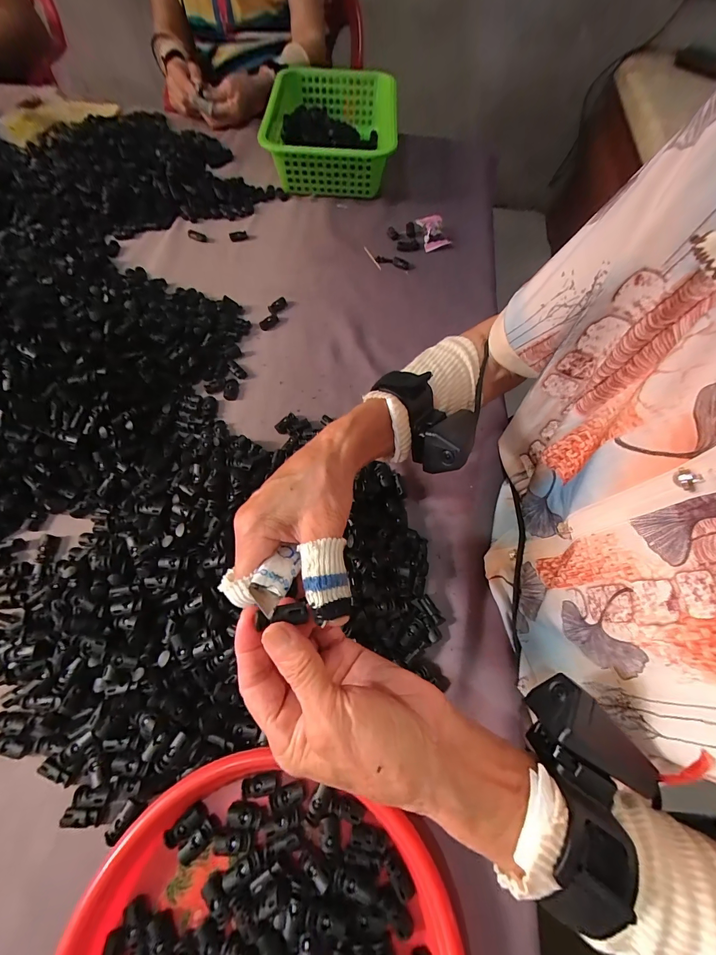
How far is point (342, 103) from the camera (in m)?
0.583
